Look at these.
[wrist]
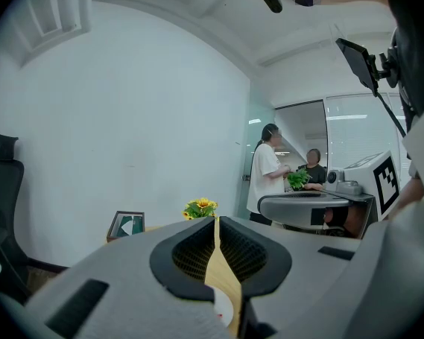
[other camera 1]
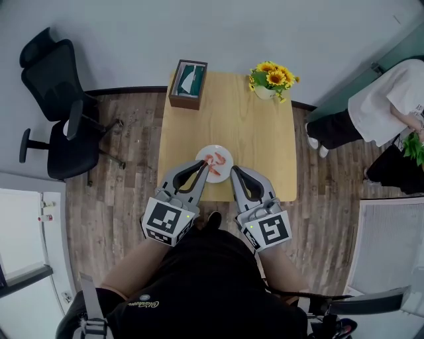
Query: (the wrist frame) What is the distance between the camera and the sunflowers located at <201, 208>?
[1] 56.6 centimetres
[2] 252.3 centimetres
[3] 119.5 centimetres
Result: 1
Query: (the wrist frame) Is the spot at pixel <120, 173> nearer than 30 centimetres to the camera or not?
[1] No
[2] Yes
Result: 1
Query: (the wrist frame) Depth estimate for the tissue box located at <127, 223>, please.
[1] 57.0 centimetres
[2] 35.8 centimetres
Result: 2
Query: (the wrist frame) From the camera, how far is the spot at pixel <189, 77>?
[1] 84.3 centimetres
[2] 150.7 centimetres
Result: 1
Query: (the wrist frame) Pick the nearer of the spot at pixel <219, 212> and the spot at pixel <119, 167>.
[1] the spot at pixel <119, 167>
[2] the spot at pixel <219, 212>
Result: 1
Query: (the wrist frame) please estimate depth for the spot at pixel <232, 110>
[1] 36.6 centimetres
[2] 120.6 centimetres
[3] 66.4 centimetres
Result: 2
